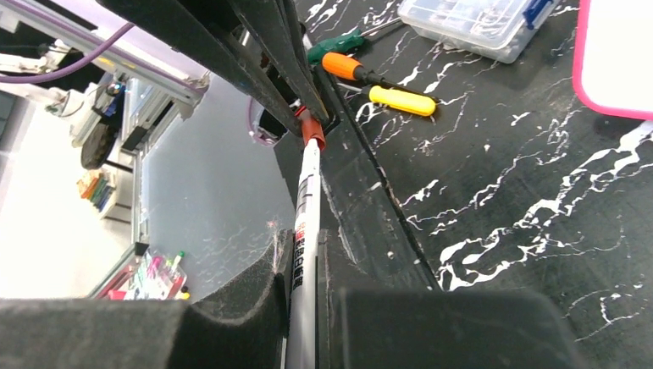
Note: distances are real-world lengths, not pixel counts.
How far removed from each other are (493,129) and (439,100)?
6.8 cm

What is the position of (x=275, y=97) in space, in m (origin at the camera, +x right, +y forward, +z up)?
(-0.027, 0.197, 0.046)

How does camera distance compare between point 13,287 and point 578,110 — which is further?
point 13,287

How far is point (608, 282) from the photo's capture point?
0.237 m

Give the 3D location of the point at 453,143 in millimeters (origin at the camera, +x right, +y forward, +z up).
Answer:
(120, 346, 39)

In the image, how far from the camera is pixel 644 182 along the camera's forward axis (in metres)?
0.241

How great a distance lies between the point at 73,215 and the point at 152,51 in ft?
6.852

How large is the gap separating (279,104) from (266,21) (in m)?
0.043

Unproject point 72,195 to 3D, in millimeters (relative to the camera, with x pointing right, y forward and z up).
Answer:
(-1663, 2379, -69)

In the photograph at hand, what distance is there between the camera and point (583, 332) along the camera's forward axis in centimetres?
23.7

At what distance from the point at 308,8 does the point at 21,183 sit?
7.924ft

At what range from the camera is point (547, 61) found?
1.018 feet

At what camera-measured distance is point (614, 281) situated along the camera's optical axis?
23.5 cm

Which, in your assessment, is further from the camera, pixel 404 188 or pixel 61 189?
pixel 61 189

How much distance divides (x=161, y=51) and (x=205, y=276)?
0.467 m

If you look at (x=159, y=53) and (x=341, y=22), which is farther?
(x=159, y=53)

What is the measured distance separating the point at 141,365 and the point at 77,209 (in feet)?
9.258

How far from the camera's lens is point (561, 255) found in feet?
0.851

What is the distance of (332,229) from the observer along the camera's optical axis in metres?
0.412

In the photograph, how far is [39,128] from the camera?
2.419 meters

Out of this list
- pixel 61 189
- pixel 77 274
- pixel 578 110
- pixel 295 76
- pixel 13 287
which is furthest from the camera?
pixel 61 189

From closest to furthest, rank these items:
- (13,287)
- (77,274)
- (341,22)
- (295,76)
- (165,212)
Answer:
(295,76) → (341,22) → (165,212) → (13,287) → (77,274)

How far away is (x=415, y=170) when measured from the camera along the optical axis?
364mm
